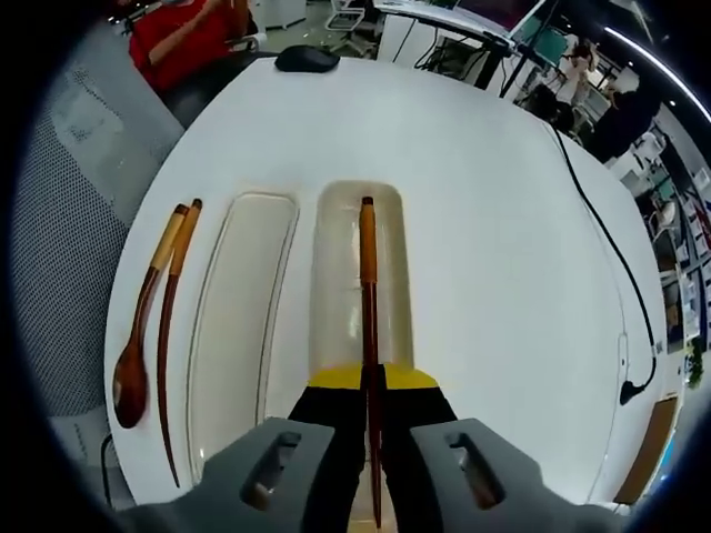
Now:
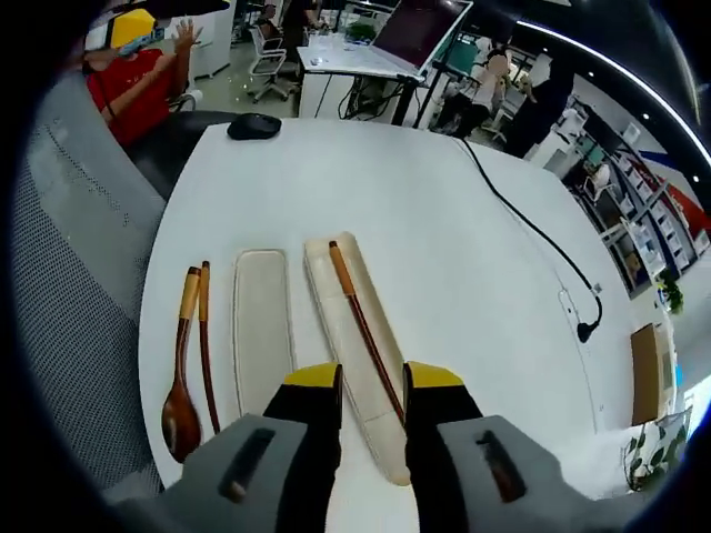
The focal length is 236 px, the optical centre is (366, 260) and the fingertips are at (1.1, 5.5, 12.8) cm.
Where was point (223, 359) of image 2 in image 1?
[183, 327]
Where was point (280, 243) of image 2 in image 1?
[298, 191]
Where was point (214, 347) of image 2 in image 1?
[178, 309]
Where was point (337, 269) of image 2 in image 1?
[362, 238]
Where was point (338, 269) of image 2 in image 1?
[364, 238]
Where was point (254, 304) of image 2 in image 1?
[237, 262]
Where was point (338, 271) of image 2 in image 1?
[363, 241]
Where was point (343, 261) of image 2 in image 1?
[375, 230]
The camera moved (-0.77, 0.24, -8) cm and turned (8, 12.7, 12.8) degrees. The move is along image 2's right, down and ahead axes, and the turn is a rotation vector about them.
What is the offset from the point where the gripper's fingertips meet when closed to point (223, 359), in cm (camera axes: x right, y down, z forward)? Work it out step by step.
Same point in image 1: (183, 327)
Lens distortion: too large to triangulate
Estimated depth: about 16.0 cm
Right of the camera: about -12.2 cm
Down from the camera: about 8.4 cm
From the fingertips = (right, down, depth) - fingertips = (-12.2, 8.4, 16.0) - (1.1, 5.5, 12.8) = (-13.3, 2.9, 3.2) cm
Is that point where the fingertips would close? no
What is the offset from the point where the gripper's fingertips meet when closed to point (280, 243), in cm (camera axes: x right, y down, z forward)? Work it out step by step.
Same point in image 1: (298, 191)
Lens distortion: small
Corrected for the turn = (298, 191) rotated by (-8, -12.7, -12.8) degrees = (228, 244)
Shift in x = 228 - 280 = -52 px
Pixels from centre = 228 - 366 = -138 px
Depth = (focal length * move right - pixels from centre * move ahead) / shift = (236 * (-0.77) - (-138) * (-8)) / (-52) = (-181.72 - 1104) / (-52) = -1285.72 / (-52) = 24.7 cm
Right of the camera: about -9.5 cm
Down from the camera: about -1.8 cm
From the fingertips = (right, down, depth) - fingertips = (-9.5, -1.8, 24.7) - (1.1, 5.5, 12.8) = (-10.6, -7.3, 11.9) cm
Is that point where the fingertips would close? no
